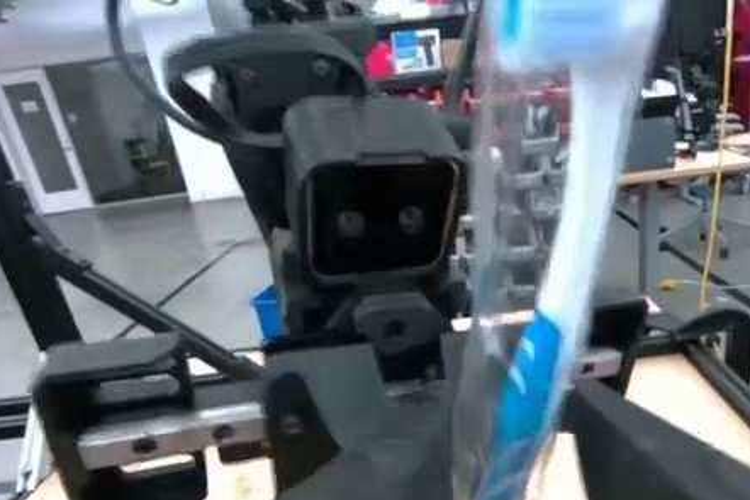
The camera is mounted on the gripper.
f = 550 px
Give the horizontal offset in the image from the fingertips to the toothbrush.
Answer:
0.5 centimeters to the right
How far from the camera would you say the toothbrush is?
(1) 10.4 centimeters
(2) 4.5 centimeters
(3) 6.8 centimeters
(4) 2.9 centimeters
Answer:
3
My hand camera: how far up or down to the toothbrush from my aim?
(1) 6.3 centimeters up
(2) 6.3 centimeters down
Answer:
1
